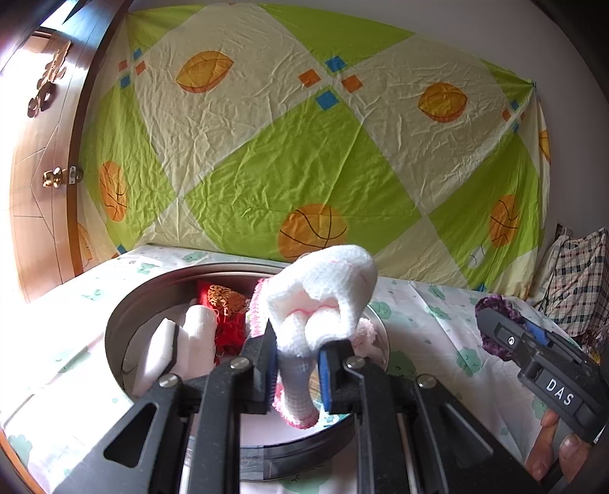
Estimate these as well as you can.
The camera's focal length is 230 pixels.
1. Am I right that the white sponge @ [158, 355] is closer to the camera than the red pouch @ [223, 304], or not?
Yes
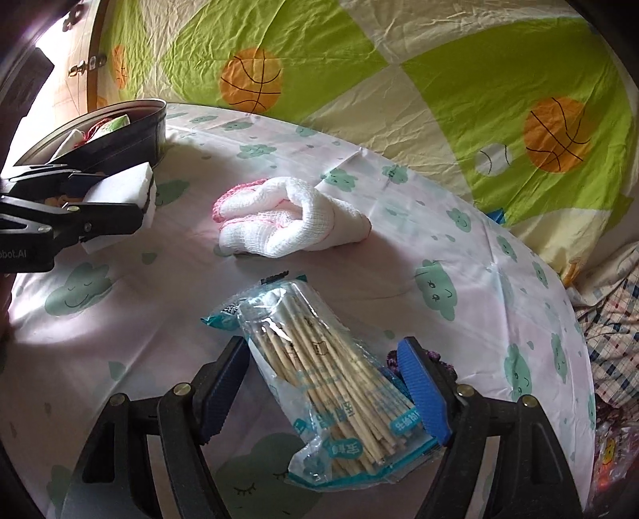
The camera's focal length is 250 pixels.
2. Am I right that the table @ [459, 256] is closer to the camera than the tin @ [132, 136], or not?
No
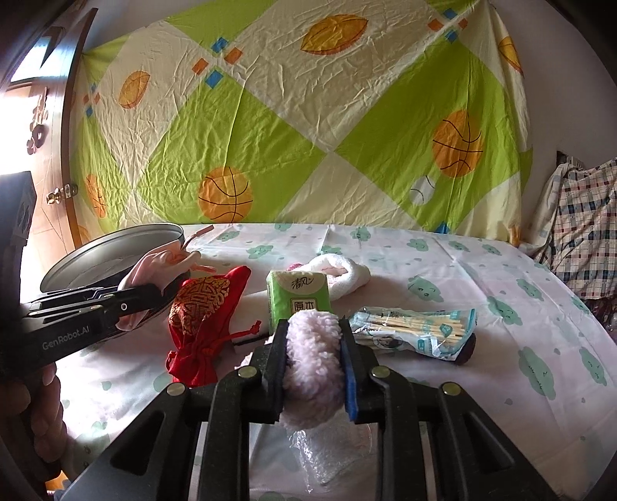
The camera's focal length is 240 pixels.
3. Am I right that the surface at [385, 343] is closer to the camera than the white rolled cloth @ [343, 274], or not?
Yes
